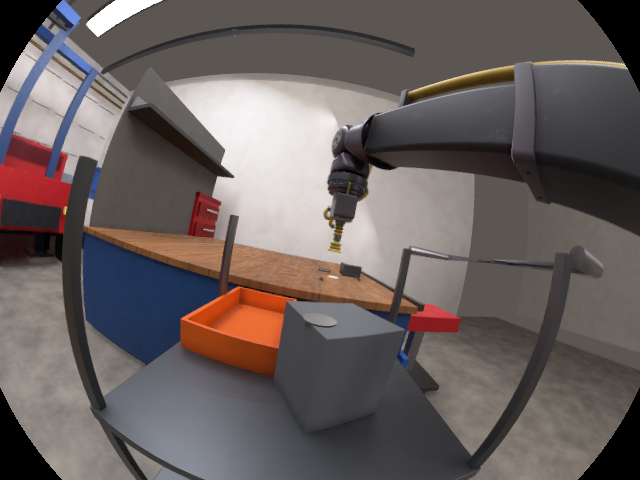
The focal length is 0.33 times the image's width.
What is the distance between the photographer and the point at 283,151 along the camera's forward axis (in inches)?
140.13

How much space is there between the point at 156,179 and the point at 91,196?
3.15 meters

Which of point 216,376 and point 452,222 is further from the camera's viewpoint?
point 452,222

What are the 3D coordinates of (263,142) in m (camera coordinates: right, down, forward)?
(-1.045, -1.804, 3.552)

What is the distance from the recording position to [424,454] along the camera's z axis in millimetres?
213

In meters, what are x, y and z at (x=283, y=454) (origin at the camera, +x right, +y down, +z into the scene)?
(-0.059, 0.350, 0.216)

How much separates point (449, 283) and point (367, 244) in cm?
191.5

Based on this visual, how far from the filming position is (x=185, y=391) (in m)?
0.29

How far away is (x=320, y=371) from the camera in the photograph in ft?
0.92

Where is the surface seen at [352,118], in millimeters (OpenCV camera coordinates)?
(628, -2349, 3614)

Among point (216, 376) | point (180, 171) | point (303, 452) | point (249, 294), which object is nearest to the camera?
point (303, 452)

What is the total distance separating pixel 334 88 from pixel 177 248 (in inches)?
164.46

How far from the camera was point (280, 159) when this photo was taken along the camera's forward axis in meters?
3.55

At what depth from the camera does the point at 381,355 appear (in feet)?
1.11

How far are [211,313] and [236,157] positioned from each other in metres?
3.61

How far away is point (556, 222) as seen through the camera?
3.66 metres

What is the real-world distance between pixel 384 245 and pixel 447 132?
3.59m

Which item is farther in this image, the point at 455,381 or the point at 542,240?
the point at 542,240

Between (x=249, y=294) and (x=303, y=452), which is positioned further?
(x=249, y=294)

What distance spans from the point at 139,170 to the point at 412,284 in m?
4.31

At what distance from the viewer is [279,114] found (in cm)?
357.4

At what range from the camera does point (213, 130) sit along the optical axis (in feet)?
11.58

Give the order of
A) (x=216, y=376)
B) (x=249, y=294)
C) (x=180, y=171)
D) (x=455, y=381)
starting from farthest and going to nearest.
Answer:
(x=180, y=171)
(x=455, y=381)
(x=249, y=294)
(x=216, y=376)
